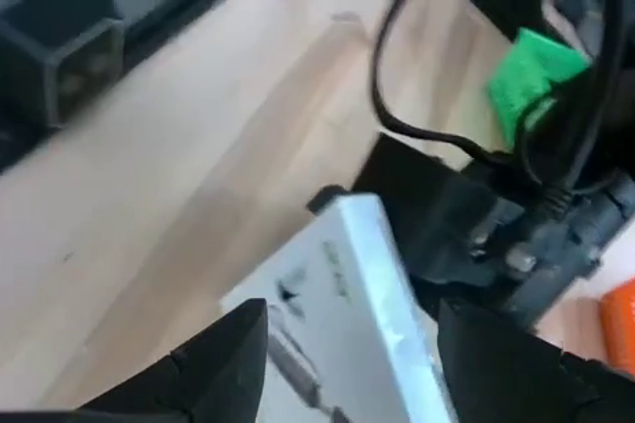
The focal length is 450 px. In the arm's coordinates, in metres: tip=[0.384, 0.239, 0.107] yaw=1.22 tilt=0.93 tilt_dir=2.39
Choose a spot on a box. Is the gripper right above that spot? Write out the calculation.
Box: pixel (355, 342)
Going straight down, the gripper lands at: (222, 389)
Offset right in the picture: about 0.012 m
Offset up in the picture: about 0.001 m
Picture right, in the arm's axes = (cos(yaw), sin(yaw)) = (cos(1.22), sin(1.22)) = (0.344, 0.939)
Picture up, in the arm's axes = (-sin(yaw), cos(yaw)) = (-0.939, 0.344)
Move = offset right * picture right + offset up * picture up = 0.012 * (0.344, 0.939) + 0.001 * (-0.939, 0.344) = (0.003, 0.012) m
Goal = tip + move = (0.384, 0.239) + (0.003, 0.012) = (0.387, 0.251) m
Length of the move = sqrt(0.003^2 + 0.012^2) = 0.012 m
Lined up (within 0.02 m)? 0.012 < 0.02, so yes
